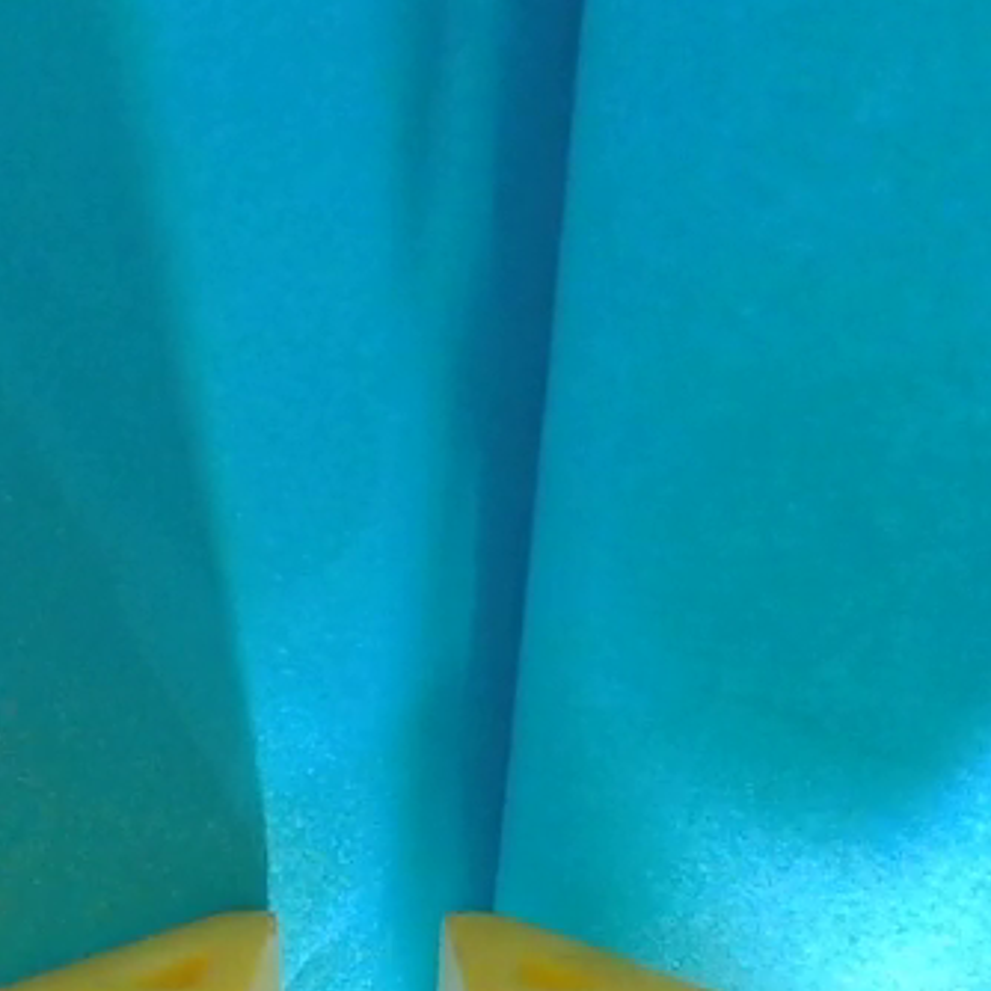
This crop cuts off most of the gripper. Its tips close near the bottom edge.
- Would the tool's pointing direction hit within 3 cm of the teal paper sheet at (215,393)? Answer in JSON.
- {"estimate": false}
